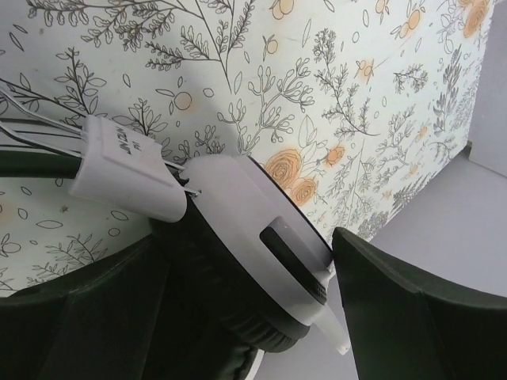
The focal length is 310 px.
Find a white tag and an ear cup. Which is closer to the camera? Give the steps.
White tag: at (123, 173), depth ≈ 9.4 cm
Ear cup: at (219, 281), depth ≈ 11.6 cm
Compare the depths: 9.4 < 11.6
Answer: white tag
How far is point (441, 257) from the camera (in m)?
0.42
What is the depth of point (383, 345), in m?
0.09
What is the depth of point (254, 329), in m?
0.12
